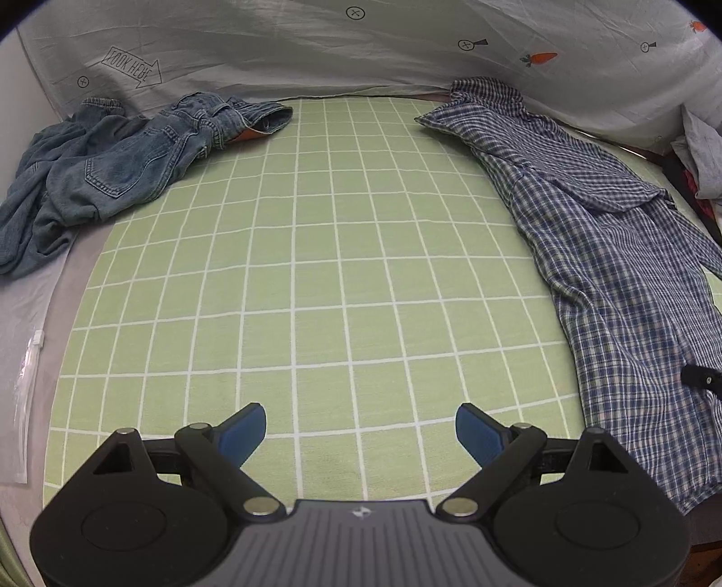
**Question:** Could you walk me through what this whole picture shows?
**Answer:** A dark two-fingered gripper with blue-grey tips reaches in from the bottom over a green gridded surface. Some blue denim clothing lies at the upper left, and a dark checked garment is spread along the right. Pale fabric printed with little drawings, including orange carrots, hangs across the back.

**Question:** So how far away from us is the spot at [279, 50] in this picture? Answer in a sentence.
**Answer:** The estimated depth of the spot at [279, 50] from the camera is 39.4 cm.

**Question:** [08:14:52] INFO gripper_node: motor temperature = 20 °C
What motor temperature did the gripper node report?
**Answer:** The gripper node reported a motor temperature of 20 °C.

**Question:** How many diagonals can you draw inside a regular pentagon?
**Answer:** A regular pentagon has five diagonals.

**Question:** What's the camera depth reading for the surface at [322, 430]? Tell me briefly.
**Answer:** The surface at [322, 430] sits 20.0 cm from the camera.

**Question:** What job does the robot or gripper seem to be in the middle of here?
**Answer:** It seems to be handling or sorting clothes, perhaps to fold them.

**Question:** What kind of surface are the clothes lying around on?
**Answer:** A light green surface with white grid lines

